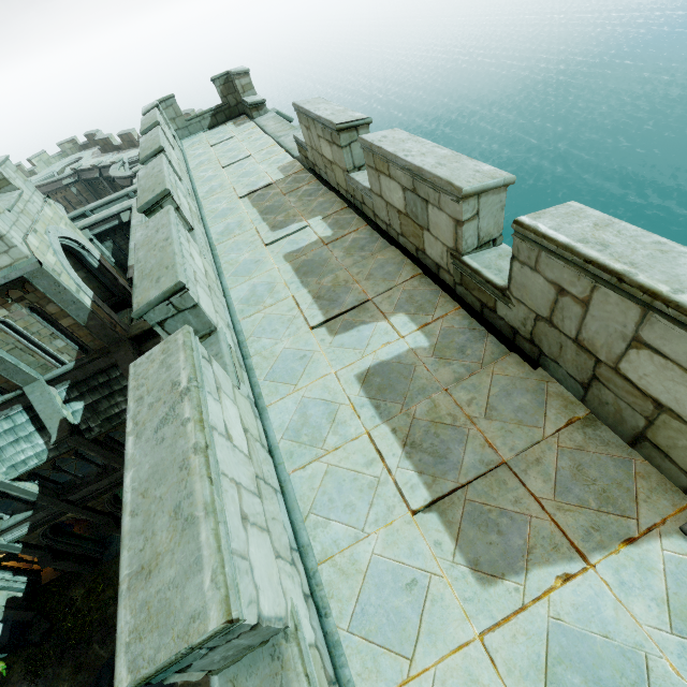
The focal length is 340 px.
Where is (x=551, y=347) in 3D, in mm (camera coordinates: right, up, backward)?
(1886, -34, -3119)

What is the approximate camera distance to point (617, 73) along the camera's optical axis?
75.5m

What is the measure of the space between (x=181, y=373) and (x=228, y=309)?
2.82 meters

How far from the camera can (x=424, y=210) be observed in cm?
412

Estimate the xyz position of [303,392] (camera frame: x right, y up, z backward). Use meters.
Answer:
(-0.46, -0.56, -3.96)

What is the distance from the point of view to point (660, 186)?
43375 millimetres

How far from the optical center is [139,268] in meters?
4.16

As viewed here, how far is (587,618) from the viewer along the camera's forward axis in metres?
2.22

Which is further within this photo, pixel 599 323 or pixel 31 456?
pixel 31 456

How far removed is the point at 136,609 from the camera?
1721mm

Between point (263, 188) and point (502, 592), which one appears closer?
point (502, 592)

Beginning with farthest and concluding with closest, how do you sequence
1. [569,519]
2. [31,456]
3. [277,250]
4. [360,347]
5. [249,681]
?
[31,456]
[277,250]
[360,347]
[569,519]
[249,681]

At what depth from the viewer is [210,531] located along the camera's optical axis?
1787 mm

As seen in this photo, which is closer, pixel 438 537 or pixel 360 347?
pixel 438 537

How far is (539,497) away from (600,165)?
65.3 metres

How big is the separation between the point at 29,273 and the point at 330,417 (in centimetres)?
1151

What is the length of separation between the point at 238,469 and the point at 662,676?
2853 millimetres

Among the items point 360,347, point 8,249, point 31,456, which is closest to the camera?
point 360,347

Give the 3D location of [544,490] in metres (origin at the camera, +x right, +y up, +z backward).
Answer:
(1.61, -1.17, -2.75)

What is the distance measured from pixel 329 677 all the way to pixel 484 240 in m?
4.05

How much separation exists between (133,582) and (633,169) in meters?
64.8

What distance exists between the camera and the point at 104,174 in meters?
34.3

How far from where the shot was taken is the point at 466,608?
2.42 meters
